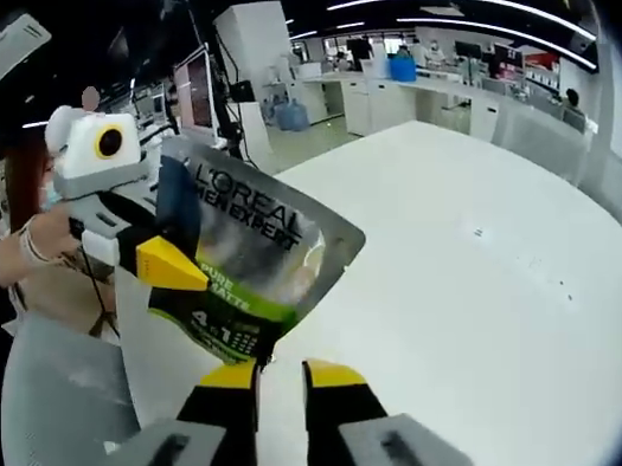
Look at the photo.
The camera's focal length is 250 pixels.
The distance from the camera to the spot at (320,49) is 436.9 centimeters.
Between the spot at (136,228) and the spot at (446,289), the object deeper in the scene is the spot at (446,289).
The distance between the lens and the spot at (475,364) is 21.5 centimeters.
From the viewpoint of this photo, the spot at (430,267) is 33.9 centimeters away.
